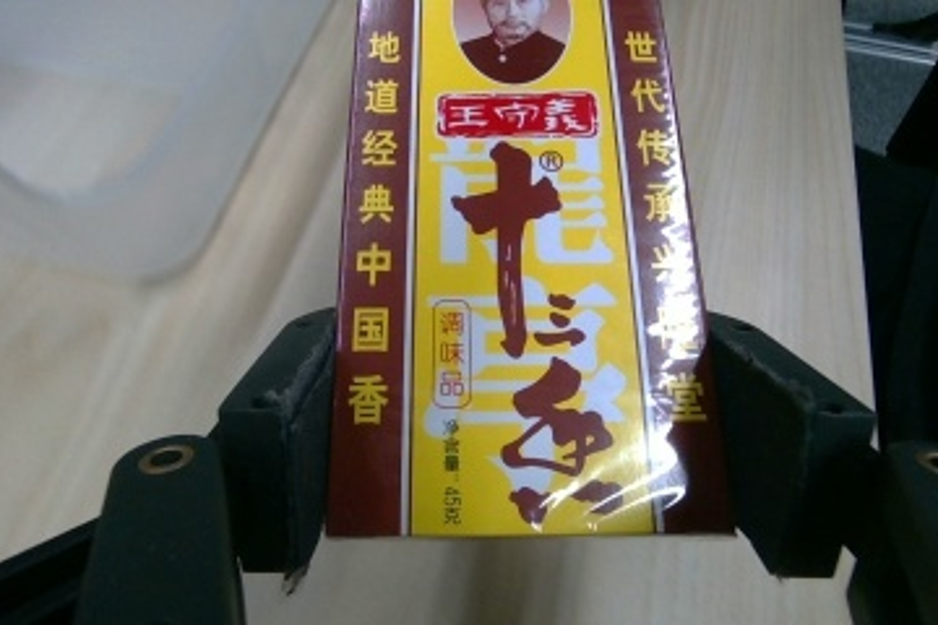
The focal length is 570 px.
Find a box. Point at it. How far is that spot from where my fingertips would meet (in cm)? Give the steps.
Where the fingertips would meet: pixel (514, 350), depth ≈ 11.4 cm
Box: pixel (525, 420), depth ≈ 7.6 cm
Ahead = object depth - fingertip depth = 7.6 - 11.4 = -3.8 cm
Right of the fingertips ≈ -0.2 cm
Down from the fingertips ≈ 0.7 cm
Straight-line distance = sqrt(ahead^2 + right^2 + down^2) = sqrt((-3.8)^2 + (-0.2)^2 + 0.7^2) = 3.9 cm
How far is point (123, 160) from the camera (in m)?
0.204
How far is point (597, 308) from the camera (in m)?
0.081
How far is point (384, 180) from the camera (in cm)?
8.9
